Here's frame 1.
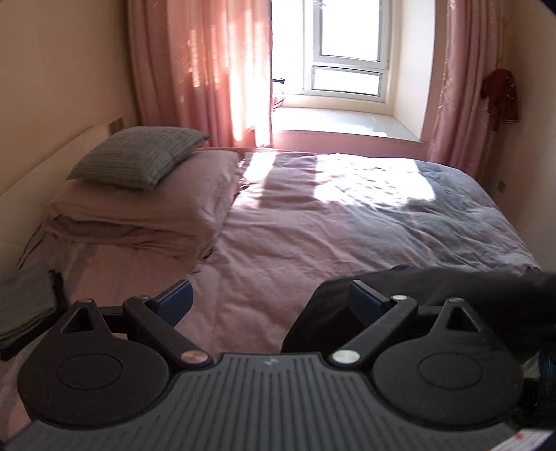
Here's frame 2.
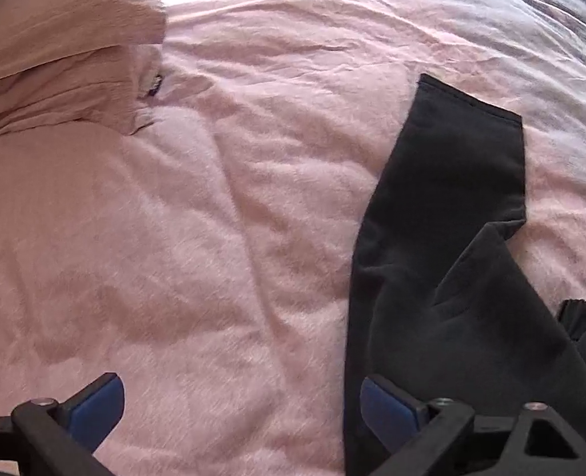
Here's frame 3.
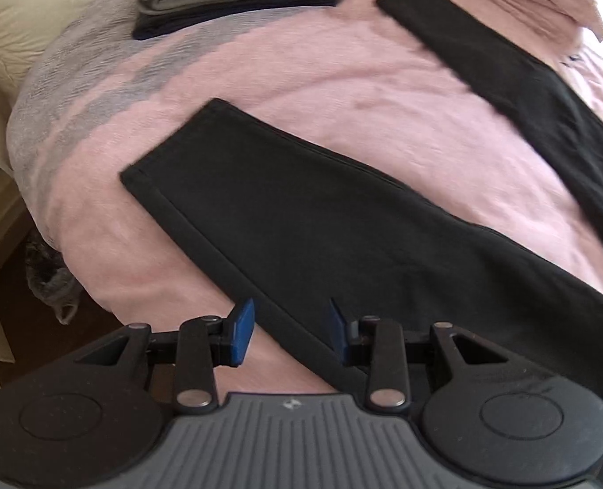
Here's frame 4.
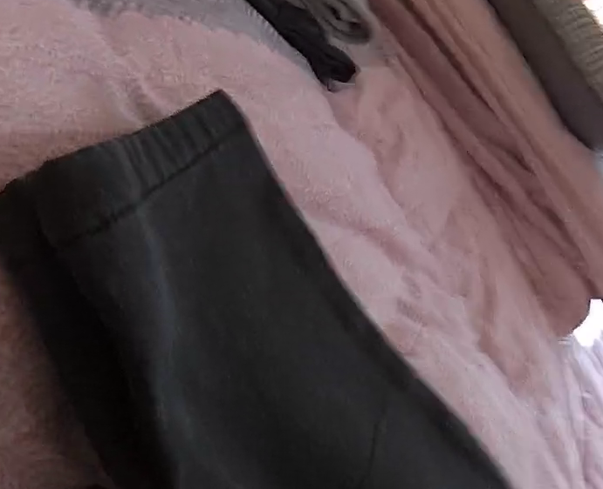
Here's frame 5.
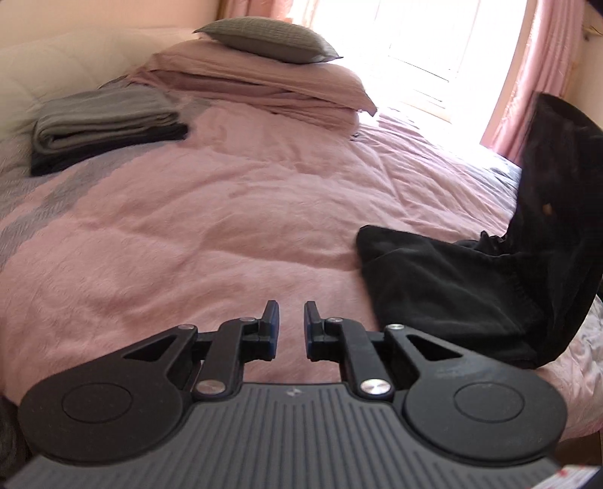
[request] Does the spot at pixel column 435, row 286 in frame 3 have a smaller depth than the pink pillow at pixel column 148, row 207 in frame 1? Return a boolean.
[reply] True
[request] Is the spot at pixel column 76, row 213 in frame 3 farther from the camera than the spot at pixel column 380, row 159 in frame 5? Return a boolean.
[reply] False
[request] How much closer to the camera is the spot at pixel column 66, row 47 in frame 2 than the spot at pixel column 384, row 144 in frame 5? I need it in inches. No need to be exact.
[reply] 16 inches.
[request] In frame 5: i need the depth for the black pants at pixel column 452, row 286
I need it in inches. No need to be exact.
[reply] Around 11 inches.
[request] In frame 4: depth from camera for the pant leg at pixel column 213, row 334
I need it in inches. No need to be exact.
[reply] Around 7 inches.
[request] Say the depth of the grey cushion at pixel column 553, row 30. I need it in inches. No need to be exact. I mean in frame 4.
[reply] Around 32 inches.
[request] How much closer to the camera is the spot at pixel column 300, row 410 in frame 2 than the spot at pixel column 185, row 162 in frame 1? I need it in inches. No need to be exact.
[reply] 21 inches.
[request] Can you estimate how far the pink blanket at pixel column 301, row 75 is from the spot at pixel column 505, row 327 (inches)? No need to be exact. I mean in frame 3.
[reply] Around 13 inches.
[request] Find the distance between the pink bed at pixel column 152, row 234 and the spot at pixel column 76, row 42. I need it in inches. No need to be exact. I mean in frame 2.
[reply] Around 10 inches.
